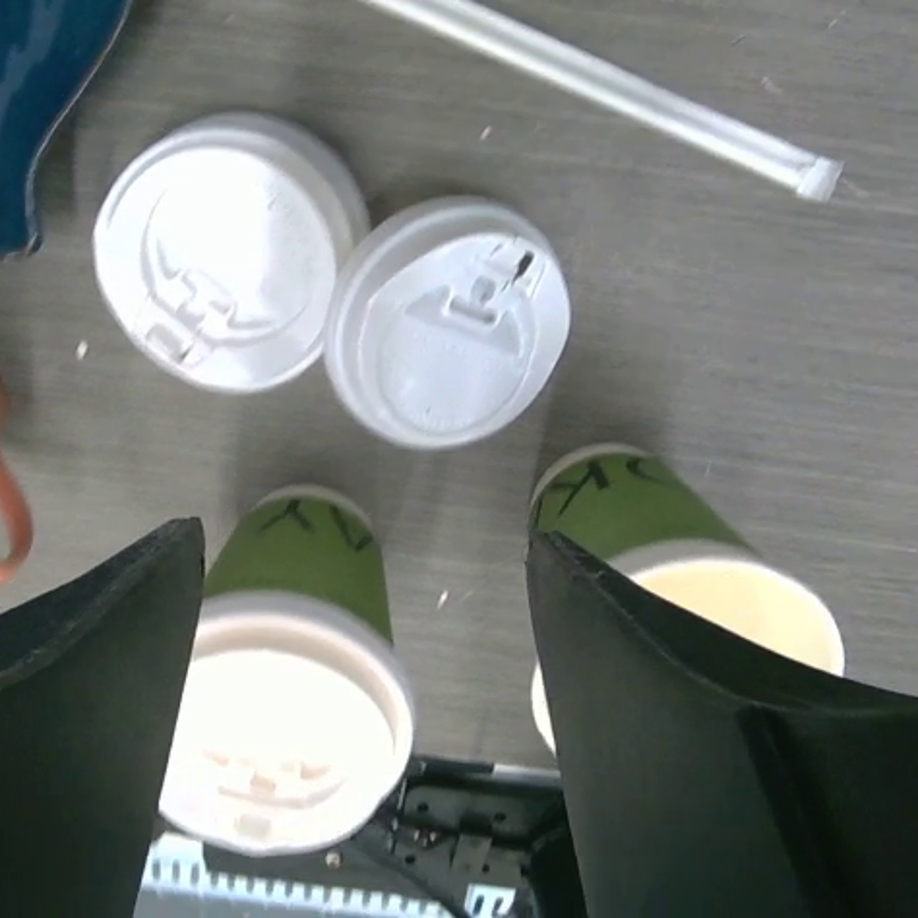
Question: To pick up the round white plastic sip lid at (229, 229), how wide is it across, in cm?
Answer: 7.9 cm

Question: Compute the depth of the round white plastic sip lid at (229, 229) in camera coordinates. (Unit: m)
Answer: 0.248 m

